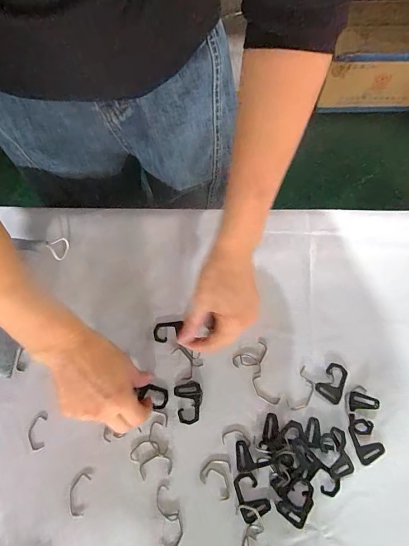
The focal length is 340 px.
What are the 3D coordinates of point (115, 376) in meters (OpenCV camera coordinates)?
(-0.084, 0.097, 0.322)

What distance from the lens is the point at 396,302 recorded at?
1.398 ft

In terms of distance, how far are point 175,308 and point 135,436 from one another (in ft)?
0.486

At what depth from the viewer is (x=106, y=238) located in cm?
45.9

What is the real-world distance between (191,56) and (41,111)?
0.579ft

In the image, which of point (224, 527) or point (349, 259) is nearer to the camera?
point (224, 527)

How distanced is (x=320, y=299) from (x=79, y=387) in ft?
0.958

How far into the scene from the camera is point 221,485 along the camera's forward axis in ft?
1.169

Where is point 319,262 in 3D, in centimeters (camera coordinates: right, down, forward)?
(14.8, -1.3, 44.4)

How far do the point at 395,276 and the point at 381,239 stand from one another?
55mm

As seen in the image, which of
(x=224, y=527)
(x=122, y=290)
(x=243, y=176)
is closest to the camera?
(x=243, y=176)

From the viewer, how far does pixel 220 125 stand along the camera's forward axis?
451 millimetres

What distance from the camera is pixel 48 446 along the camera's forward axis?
1.213 feet

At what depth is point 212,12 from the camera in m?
0.364

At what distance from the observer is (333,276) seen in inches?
17.25

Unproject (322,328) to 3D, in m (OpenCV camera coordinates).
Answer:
(0.143, 0.067, 0.415)

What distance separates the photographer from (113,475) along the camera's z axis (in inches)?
14.14

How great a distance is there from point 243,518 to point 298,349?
0.182 meters

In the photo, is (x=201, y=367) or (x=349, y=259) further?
(x=349, y=259)

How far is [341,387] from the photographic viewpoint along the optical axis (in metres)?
0.391

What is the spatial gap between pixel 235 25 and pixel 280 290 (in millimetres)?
305

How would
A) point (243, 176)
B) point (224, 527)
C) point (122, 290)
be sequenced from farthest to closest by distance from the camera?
point (122, 290)
point (224, 527)
point (243, 176)

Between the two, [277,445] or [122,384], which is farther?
[277,445]
